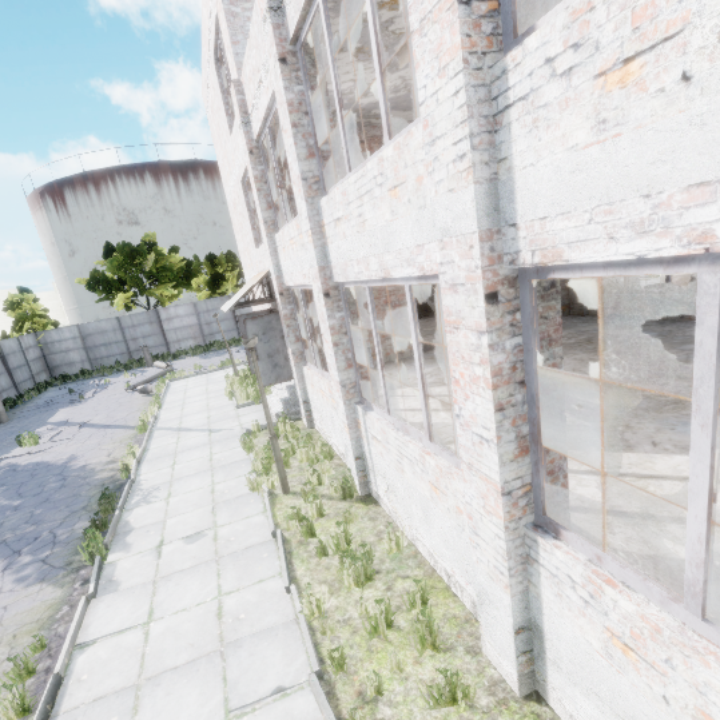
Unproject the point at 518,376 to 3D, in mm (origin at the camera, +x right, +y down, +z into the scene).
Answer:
(1258, 140, 3457)

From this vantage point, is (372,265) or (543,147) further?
(372,265)

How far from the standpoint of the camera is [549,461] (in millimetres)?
3712

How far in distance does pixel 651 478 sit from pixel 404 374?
705cm

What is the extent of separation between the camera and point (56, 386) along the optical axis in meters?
28.4

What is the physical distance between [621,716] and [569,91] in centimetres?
423

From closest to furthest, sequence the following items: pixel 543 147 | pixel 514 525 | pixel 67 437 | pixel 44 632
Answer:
pixel 543 147 → pixel 514 525 → pixel 44 632 → pixel 67 437

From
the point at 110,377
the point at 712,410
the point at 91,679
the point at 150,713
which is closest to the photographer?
the point at 712,410

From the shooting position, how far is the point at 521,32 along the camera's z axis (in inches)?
115

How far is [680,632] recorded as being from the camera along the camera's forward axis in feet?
8.31

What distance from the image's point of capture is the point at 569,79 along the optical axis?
2461mm

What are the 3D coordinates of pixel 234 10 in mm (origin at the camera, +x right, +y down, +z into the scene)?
(-3008, -8257, 10603)

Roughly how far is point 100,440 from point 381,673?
1394cm

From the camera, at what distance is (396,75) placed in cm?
938

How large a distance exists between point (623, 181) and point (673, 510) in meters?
4.03

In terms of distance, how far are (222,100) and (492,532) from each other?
597 inches

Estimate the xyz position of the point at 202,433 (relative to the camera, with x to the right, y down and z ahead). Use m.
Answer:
(-5.14, 2.42, 13.57)

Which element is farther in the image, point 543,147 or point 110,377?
point 110,377

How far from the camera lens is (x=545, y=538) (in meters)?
3.51

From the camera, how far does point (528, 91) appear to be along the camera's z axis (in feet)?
8.97

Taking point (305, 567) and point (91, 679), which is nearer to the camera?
point (91, 679)

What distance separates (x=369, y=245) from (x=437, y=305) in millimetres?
15436

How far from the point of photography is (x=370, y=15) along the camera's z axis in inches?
177
